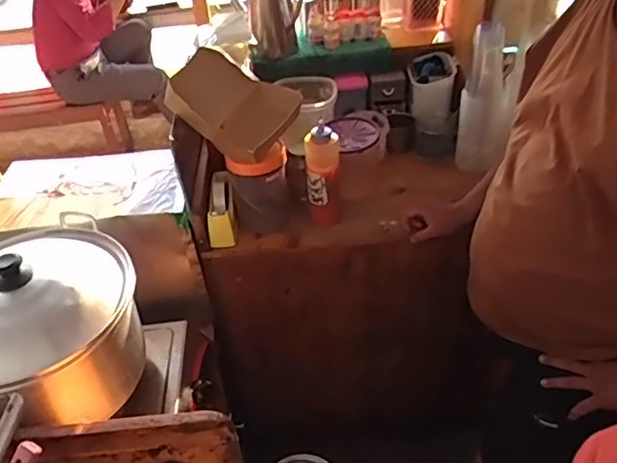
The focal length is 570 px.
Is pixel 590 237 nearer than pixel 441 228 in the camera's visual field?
Yes

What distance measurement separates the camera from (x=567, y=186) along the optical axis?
32.53 inches

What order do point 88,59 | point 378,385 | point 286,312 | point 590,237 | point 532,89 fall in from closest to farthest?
point 590,237
point 532,89
point 286,312
point 378,385
point 88,59

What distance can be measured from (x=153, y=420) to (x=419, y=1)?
1.246 metres

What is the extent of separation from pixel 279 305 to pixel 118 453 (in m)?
0.678

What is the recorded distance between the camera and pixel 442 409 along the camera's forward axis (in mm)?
1518

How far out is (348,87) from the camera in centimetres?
148.5

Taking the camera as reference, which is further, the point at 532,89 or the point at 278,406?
the point at 278,406

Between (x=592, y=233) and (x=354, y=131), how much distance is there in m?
0.611

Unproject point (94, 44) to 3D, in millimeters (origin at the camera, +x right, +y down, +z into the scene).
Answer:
(-989, -868, 2596)

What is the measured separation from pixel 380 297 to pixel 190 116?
60.5 cm

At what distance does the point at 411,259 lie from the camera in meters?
1.260

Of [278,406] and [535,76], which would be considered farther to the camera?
[278,406]

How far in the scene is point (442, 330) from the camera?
4.589ft

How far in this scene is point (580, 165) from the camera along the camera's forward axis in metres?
0.799

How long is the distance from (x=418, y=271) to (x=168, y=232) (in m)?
0.562

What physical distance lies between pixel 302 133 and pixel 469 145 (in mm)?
371

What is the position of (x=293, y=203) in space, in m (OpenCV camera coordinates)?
(-0.032, -0.059, 1.206)

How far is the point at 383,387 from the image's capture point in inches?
59.49

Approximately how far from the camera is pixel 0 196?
156.3cm

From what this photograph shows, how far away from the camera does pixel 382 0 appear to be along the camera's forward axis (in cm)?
158.1

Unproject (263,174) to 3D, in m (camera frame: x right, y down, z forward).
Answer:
(-0.092, -0.116, 1.152)

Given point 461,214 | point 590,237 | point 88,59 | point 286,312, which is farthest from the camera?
point 88,59
